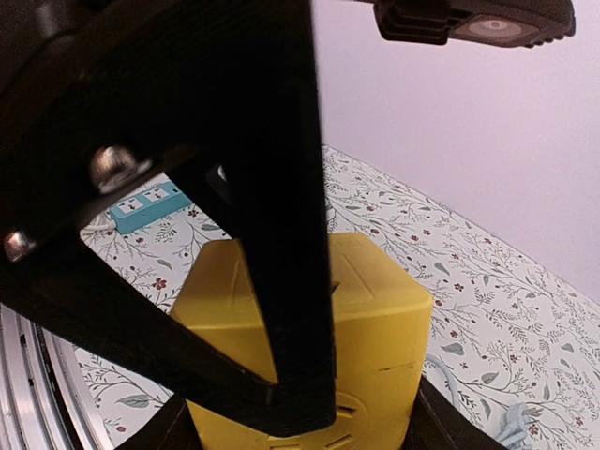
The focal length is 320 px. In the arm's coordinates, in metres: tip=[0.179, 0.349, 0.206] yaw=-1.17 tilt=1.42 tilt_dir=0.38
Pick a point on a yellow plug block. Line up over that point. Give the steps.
Yellow plug block: pixel (382, 308)
Spot straight below the gripper: (304, 388)
Offset right in the picture ≈ 0.009 m
Offset up in the picture ≈ -0.007 m, ignoring height (the point only appears above the landing spot because of the viewpoint)
Picture right, in the arm's axes = (cos(yaw), sin(yaw)) = (cos(-1.17), sin(-1.17)) = (0.390, -0.921)
Picture up, in the arm's axes = (-sin(yaw), cos(yaw)) = (0.921, 0.390)
Move = offset right × picture right + offset up × picture up = 0.009 × (0.390, -0.921) + (-0.007) × (0.921, 0.390) = (-0.003, -0.011) m
Goal = tip + move = (0.179, 0.349) + (-0.003, -0.011) = (0.176, 0.338) m
Length of the move = √((-0.003)² + (-0.011)²) = 0.011 m
Lined up to begin with (within 0.02 m)? 0.011 < 0.02, so yes
